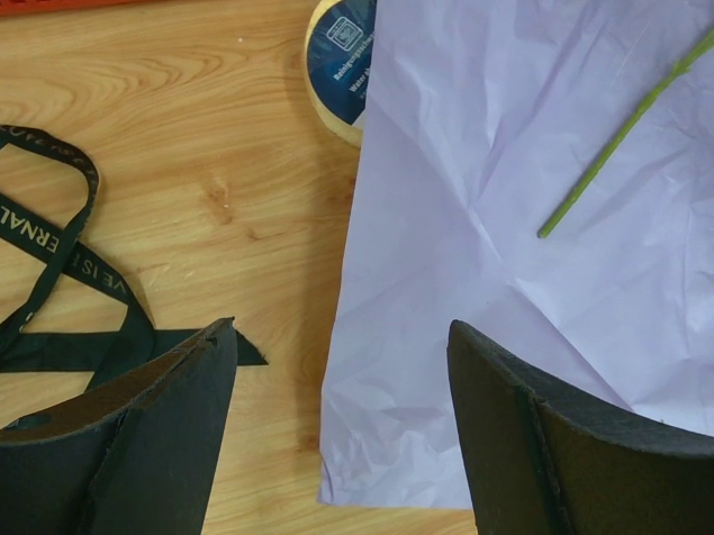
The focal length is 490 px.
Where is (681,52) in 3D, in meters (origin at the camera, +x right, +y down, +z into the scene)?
(0.251, -0.167, 0.380)

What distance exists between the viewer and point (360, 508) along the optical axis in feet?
1.021

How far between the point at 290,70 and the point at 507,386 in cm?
30.4

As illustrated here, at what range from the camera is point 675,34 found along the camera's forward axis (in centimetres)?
38.1

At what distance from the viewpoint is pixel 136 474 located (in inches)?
3.01

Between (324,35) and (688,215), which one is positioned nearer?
(324,35)

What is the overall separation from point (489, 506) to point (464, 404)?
2.7cm

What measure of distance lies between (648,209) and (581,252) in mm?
63

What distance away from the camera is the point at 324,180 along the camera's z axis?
33.4 centimetres

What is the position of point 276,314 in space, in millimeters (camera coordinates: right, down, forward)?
(-54, 31, 319)

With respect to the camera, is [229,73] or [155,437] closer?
[155,437]

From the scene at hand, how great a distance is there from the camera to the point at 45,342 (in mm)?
297

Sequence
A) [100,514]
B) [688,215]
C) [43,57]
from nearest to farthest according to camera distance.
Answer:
[100,514]
[43,57]
[688,215]

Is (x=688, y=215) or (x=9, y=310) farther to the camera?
(x=688, y=215)

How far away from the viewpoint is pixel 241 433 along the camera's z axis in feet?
1.008

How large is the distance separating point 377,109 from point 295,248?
4.12 inches

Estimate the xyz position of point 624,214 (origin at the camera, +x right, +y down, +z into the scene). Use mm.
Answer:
(196, -39, 360)

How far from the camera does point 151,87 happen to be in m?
0.326

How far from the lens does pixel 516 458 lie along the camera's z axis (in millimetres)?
90

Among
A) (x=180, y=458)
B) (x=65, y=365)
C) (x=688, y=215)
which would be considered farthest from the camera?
(x=688, y=215)

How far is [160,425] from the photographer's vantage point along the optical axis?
0.085m

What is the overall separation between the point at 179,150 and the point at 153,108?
34 mm

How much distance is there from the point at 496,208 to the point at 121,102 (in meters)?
0.265
